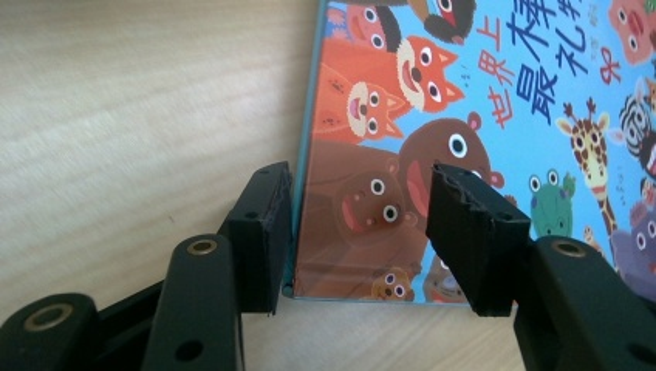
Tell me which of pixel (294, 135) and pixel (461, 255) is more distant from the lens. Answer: pixel (294, 135)
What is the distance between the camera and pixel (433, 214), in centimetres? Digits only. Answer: 9.8
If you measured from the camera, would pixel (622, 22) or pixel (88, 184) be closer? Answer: pixel (88, 184)
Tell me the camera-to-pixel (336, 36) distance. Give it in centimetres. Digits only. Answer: 11.0
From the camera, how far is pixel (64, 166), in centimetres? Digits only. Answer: 9.2
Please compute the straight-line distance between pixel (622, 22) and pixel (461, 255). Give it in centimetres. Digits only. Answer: 22.3
